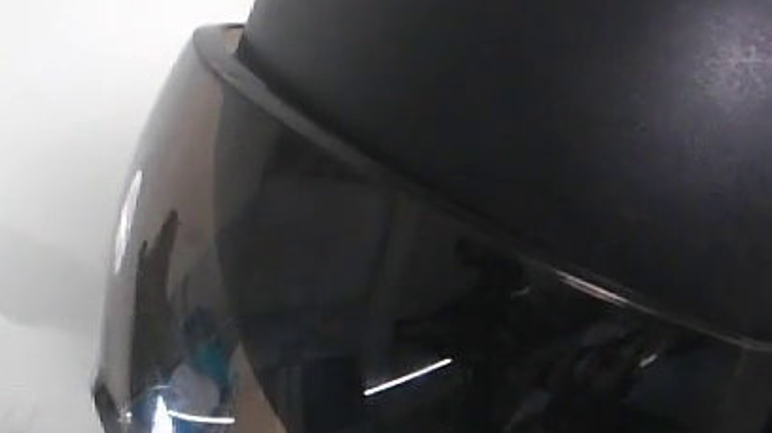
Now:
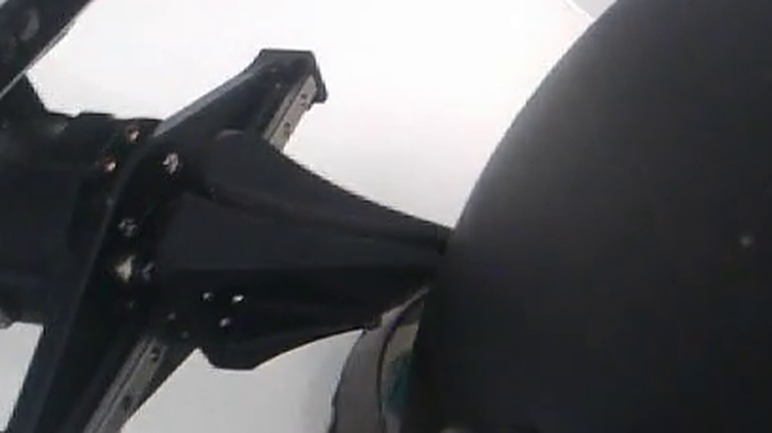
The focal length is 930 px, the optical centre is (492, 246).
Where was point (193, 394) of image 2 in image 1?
out of view
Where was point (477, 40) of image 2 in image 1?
out of view
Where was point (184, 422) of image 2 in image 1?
out of view
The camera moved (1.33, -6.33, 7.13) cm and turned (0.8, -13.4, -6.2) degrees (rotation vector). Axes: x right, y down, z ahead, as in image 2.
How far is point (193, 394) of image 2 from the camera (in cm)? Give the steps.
In image 1: out of view, so can't triangulate
Depth ≈ 108.8 cm
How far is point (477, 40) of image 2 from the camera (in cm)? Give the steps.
In image 1: out of view, so can't triangulate
Depth ≈ 94.1 cm
